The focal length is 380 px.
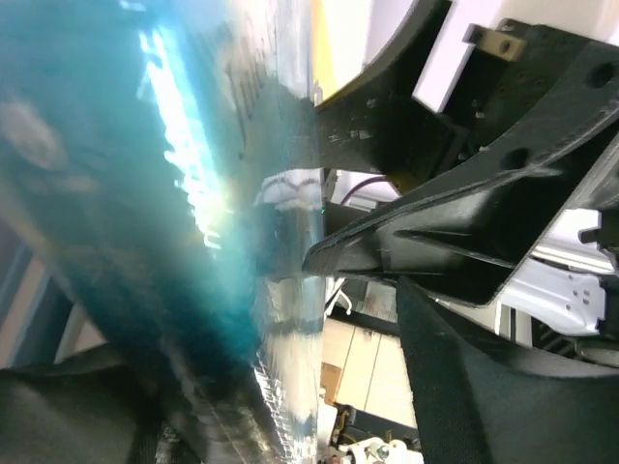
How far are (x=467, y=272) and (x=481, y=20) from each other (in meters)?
0.477

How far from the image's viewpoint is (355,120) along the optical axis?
212 millimetres

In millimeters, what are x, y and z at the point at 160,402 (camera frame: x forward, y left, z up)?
(77, 32, -35)

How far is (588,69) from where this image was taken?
121mm

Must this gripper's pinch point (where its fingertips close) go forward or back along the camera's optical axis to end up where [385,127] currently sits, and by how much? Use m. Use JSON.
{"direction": "forward", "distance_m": 0.072}

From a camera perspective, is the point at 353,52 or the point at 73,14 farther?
the point at 353,52

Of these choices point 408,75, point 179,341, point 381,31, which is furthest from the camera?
point 381,31

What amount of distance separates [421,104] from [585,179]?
4.22 inches

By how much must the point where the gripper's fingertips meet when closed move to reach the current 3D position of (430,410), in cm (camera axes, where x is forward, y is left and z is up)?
(-5.0, -3.2, -2.8)

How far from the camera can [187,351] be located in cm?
6.6

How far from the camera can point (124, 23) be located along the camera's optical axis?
0.038 metres

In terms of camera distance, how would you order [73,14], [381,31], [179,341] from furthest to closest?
[381,31]
[179,341]
[73,14]

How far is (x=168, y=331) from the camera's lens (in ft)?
0.204

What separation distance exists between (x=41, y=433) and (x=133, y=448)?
2.4 centimetres

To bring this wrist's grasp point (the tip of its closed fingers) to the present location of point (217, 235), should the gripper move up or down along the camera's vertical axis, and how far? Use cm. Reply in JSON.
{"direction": "up", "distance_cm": 1.8}

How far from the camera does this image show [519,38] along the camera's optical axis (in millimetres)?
168

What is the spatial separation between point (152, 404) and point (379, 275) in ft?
0.317

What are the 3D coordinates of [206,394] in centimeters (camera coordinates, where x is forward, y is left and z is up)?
(7.5, 2.2, -3.2)

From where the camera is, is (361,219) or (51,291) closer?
(51,291)

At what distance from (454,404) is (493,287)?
8.8 centimetres

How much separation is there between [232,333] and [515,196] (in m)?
0.125

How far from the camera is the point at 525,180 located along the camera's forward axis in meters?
0.139

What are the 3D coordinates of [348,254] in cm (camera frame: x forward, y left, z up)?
(14.1, -1.3, -0.8)

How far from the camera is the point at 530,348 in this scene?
3.04 inches

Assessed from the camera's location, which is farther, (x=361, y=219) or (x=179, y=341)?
(x=361, y=219)

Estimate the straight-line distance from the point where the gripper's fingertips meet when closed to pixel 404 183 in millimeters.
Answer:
104

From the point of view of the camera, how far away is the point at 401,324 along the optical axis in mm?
131
